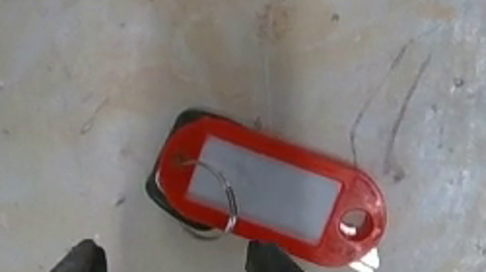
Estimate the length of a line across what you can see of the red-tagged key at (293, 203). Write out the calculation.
True span ≈ 5.1 cm
Endpoints: (159, 154), (382, 236)
Span in the image = √((382 − 159)² + (236 − 154)²) = 238 px
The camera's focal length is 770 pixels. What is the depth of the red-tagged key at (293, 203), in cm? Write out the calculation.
Distance from the camera = focal length × true span / span in the image = 770 × 5.1 / 238 = 16.5 cm
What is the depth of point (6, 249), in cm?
17.3
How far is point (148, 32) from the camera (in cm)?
15.9
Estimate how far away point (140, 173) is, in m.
0.166
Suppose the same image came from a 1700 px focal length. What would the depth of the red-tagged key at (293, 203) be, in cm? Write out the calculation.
Distance from the camera = focal length × true span / span in the image = 1700 × 5.1 / 238 = 36.4 cm
